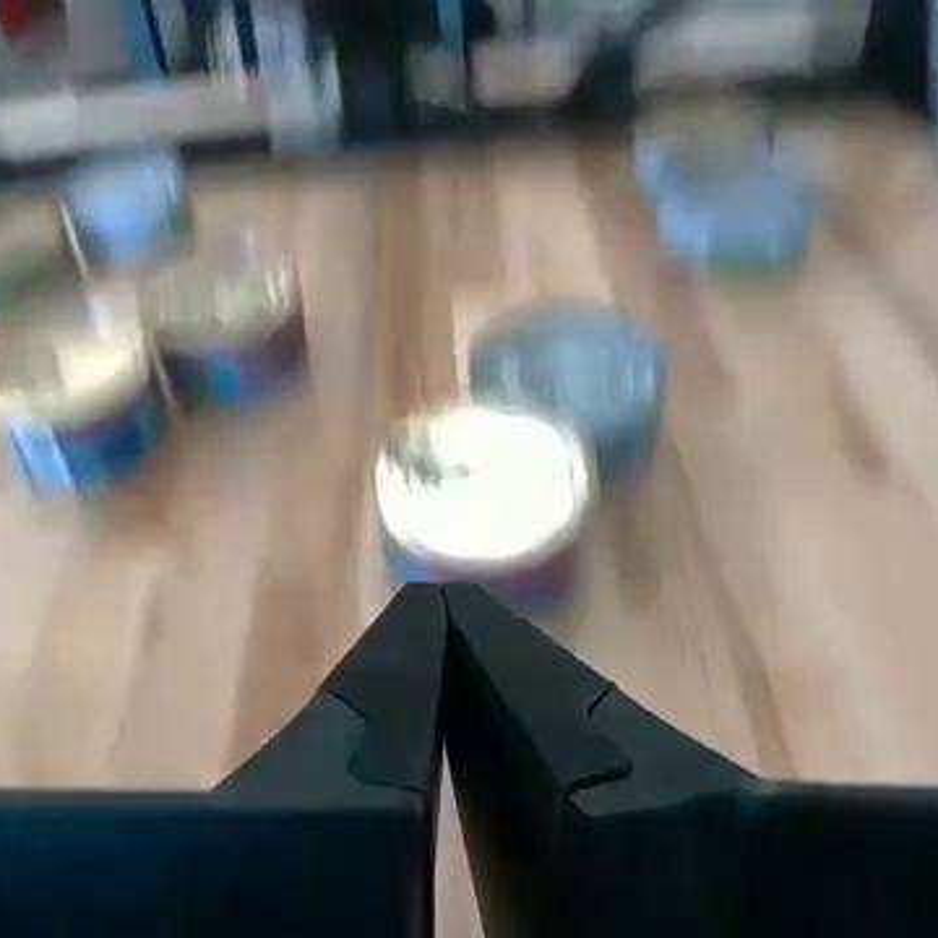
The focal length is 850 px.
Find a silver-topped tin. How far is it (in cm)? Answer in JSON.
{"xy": [483, 488], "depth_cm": 31.0}
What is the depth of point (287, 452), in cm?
40.1
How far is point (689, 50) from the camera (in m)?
0.66
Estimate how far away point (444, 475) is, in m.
0.32
